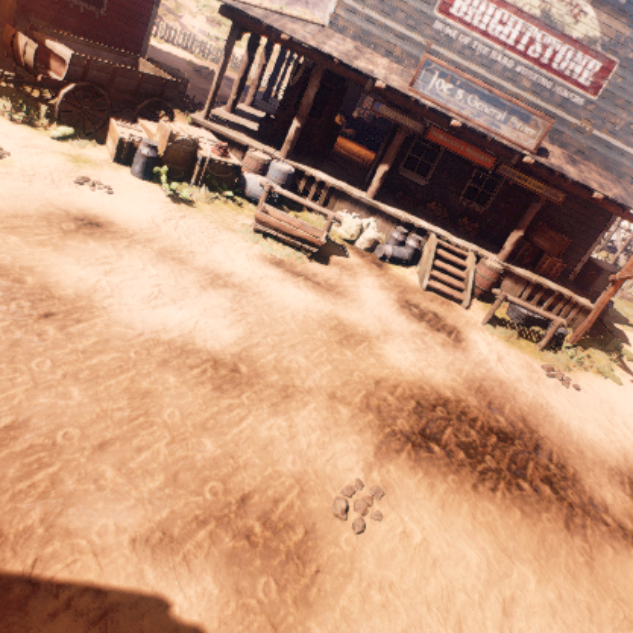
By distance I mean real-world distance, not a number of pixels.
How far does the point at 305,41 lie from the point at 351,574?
1050 cm

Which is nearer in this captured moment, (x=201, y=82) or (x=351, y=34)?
(x=351, y=34)

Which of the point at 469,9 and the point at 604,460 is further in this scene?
the point at 469,9

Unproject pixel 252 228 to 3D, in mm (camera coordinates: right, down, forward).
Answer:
(-1334, -1908, 10390)

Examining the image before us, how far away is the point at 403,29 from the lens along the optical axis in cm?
1213

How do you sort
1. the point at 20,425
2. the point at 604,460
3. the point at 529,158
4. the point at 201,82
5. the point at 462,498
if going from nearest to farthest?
the point at 20,425 < the point at 462,498 < the point at 604,460 < the point at 529,158 < the point at 201,82

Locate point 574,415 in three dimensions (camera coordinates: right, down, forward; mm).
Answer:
(5034, 1900, 9274)

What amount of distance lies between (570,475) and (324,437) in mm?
4241

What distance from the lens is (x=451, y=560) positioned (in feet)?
17.2

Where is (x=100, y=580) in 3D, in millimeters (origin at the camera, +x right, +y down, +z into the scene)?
(-1549, 1903, 3822)

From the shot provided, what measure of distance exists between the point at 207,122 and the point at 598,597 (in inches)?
472

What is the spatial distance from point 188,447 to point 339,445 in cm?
180

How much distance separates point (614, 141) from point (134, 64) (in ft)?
43.0

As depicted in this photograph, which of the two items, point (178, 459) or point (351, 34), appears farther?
point (351, 34)

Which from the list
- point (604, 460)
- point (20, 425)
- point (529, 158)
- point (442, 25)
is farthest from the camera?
point (442, 25)

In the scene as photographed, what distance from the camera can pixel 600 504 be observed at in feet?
23.6

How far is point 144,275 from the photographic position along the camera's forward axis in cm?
725

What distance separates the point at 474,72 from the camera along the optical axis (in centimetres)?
1239

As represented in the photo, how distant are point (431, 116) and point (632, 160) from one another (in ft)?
21.2

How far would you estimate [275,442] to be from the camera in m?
5.63

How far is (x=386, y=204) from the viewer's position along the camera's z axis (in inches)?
506

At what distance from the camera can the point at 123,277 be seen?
703 cm

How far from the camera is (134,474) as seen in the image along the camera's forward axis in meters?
4.62
